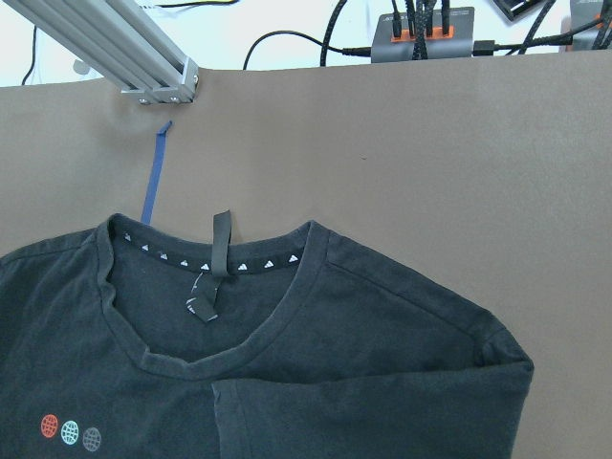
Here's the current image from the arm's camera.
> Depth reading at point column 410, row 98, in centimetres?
33.3 centimeters
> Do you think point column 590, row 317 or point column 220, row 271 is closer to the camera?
Point column 590, row 317
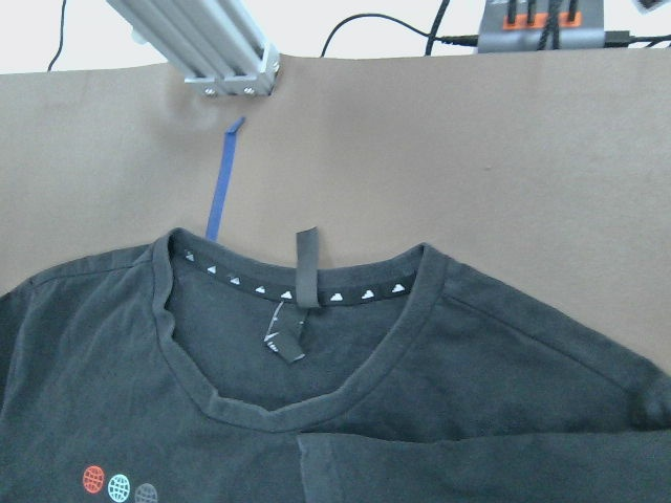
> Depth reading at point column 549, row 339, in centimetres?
26.5 centimeters
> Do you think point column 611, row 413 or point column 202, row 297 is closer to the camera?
Point column 611, row 413
